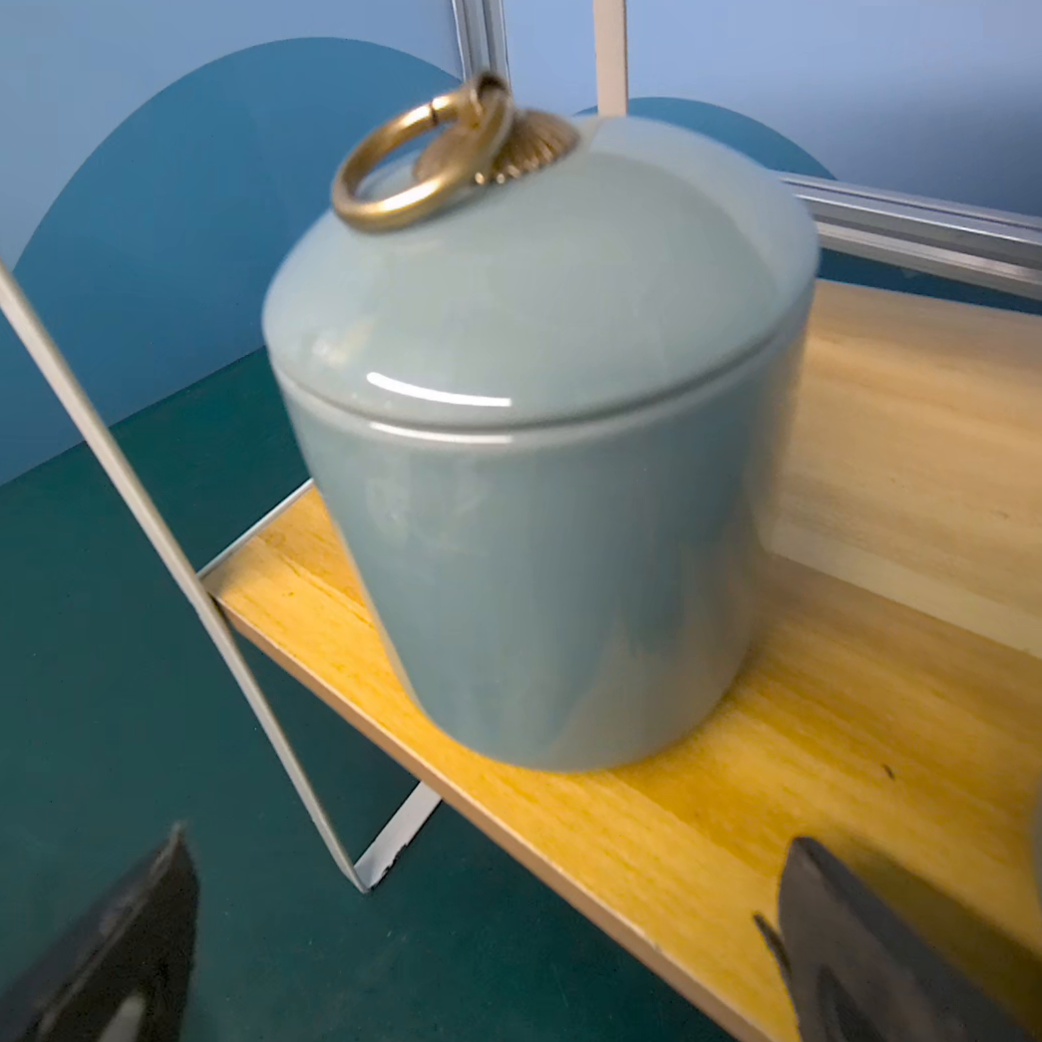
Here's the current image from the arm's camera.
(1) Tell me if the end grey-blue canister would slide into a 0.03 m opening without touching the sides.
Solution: no
